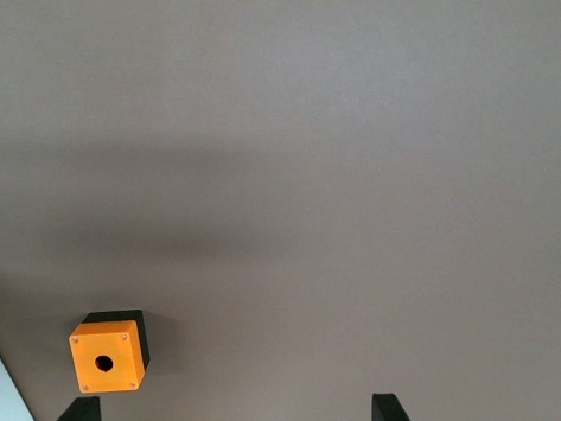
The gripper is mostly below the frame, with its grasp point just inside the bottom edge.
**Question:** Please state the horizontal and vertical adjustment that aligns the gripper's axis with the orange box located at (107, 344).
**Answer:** Left 17.6 centimetres, down 11.4 centimetres.

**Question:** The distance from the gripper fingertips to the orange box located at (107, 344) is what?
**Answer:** 42.5 centimetres.

